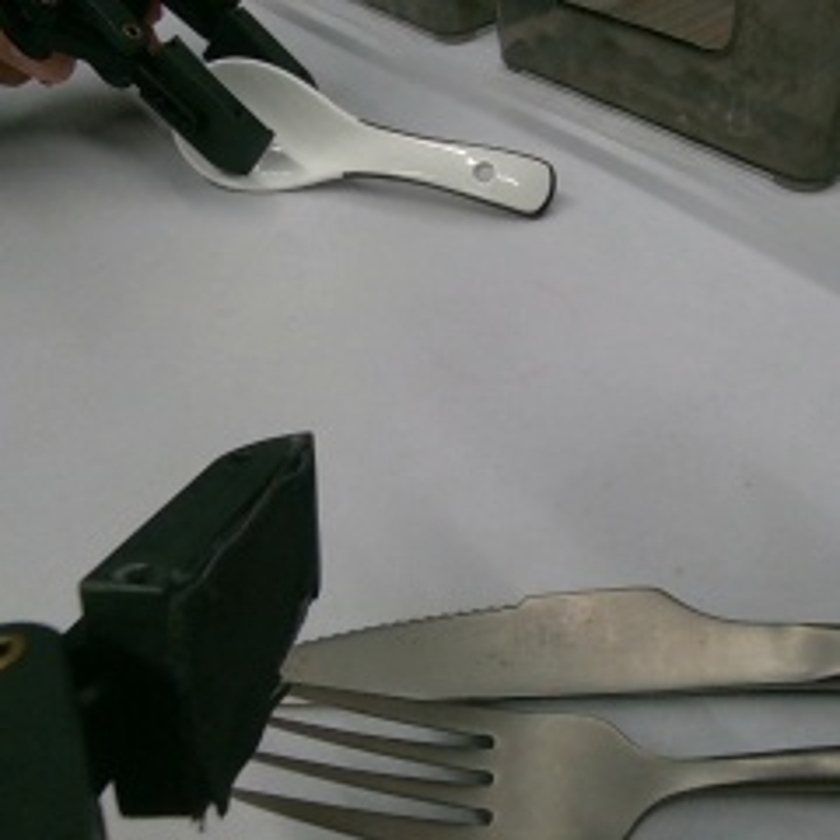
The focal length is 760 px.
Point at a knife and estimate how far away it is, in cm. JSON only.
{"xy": [596, 642], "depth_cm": 13.8}
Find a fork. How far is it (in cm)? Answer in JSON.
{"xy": [561, 782], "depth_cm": 12.2}
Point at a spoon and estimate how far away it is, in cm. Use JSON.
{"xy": [330, 148], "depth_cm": 25.4}
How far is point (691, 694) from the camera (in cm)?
13.1
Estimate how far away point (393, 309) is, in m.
0.209
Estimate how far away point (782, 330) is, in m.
0.188
